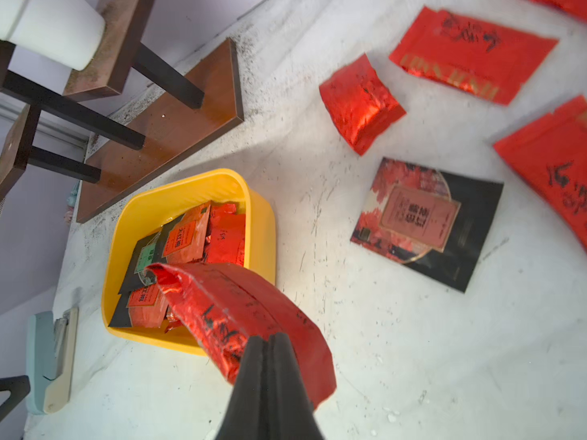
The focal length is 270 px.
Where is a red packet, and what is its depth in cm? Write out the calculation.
Position in the image: (483, 57)
Edge pixels: (463, 90), (481, 20)
Apparent span = √((481 - 463)² + (90 - 20)²) = 72 px
Real span ≈ 5.6 cm
Distance from the camera = focal length · real span / apparent span = 270 · 5.6 / 72 = 21.0 cm
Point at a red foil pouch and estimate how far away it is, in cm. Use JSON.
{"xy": [582, 163], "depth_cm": 16.9}
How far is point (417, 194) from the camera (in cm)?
22.5
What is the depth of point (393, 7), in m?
0.290
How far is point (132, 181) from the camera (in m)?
0.496
